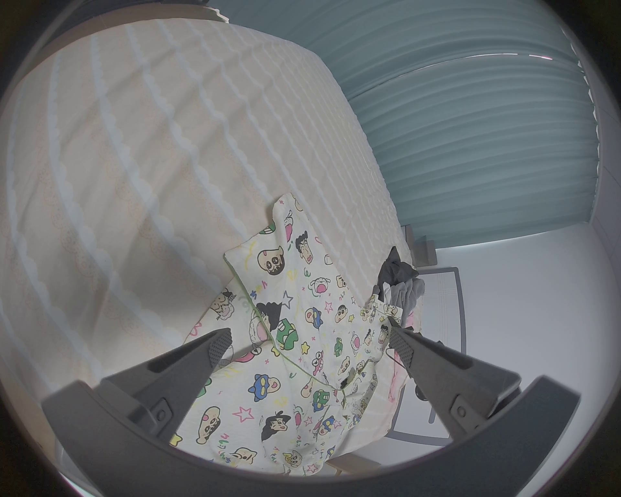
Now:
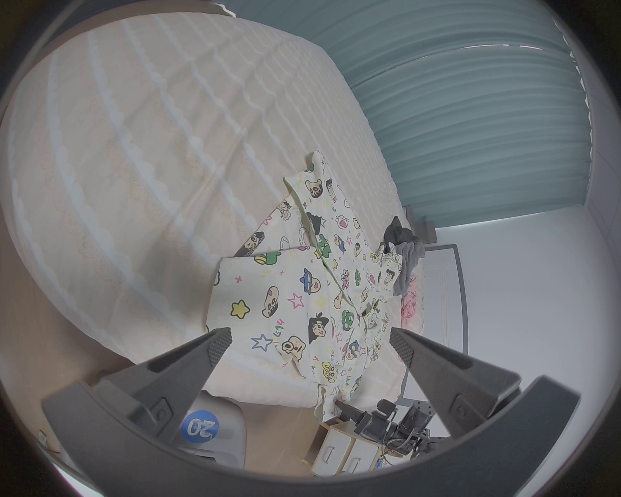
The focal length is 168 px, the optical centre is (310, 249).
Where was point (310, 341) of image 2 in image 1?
[268, 438]
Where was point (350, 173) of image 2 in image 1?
[338, 211]
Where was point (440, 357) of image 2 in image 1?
on the gripper
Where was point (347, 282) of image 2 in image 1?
[321, 364]
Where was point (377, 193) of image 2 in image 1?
[372, 226]
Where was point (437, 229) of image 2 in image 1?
[437, 250]
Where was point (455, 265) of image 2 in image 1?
[455, 289]
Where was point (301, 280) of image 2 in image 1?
[250, 390]
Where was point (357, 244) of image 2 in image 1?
[341, 306]
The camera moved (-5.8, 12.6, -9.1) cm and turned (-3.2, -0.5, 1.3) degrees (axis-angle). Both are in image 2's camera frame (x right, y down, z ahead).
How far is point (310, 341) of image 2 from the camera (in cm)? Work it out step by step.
In image 1: (268, 438)
Lens distortion: too large to triangulate
Depth by eye ≈ 27.8 cm
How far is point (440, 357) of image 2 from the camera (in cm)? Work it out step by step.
In image 1: it moves with the camera, so can't triangulate
Depth by eye ≈ 4.8 cm
